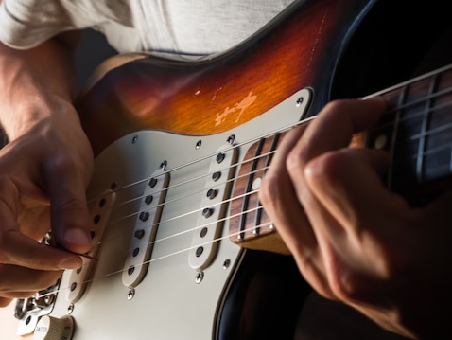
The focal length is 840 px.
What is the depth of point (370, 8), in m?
0.45
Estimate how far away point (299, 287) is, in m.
0.45
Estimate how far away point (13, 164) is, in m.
0.55
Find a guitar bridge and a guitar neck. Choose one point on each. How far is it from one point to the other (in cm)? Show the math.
Guitar bridge: at (35, 308), depth ≈ 57.2 cm
Guitar neck: at (392, 134), depth ≈ 37.8 cm
Gap in the image plane ≈ 21.5 cm
Depth gap = 57.2 − 37.8 = 19.4 cm
Straight-line distance = √(gap in the image plane² + depth gap²) = √(21.5² + 19.4²) = 29.0 cm
